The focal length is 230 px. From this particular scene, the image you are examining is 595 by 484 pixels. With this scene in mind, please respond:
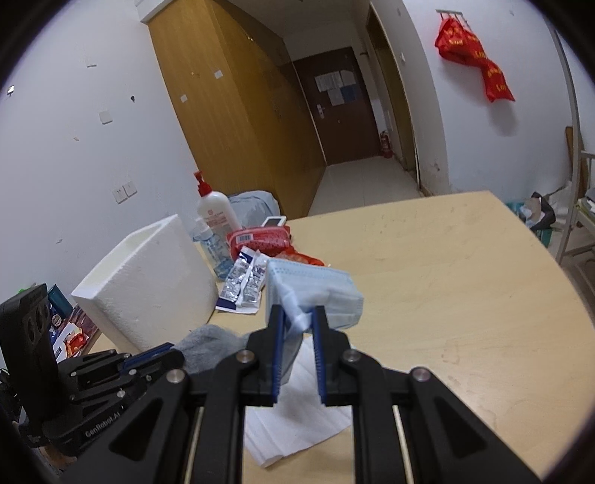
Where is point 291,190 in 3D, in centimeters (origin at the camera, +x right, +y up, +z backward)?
(-5.8, 47.3, -206.6)

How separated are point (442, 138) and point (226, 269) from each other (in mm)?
1531

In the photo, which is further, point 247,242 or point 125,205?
point 125,205

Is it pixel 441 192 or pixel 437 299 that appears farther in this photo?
pixel 441 192

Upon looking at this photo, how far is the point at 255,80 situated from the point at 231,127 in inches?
23.41

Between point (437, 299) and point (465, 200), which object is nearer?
point (437, 299)

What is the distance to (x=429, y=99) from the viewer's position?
45.55 inches

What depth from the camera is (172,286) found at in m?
0.28

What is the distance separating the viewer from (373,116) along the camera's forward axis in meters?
3.33

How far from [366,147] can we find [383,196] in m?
1.84

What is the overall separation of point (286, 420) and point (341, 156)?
413.4 cm

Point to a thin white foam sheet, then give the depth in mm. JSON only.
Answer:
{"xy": [297, 410], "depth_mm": 173}

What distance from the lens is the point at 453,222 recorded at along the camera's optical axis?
1.136ft

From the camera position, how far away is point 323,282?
13.9 cm

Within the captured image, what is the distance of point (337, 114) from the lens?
3.46 meters

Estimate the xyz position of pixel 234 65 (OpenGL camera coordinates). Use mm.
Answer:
(-471, 1348, -1319)

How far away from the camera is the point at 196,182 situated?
171.1 cm

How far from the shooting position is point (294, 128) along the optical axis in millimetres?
2472
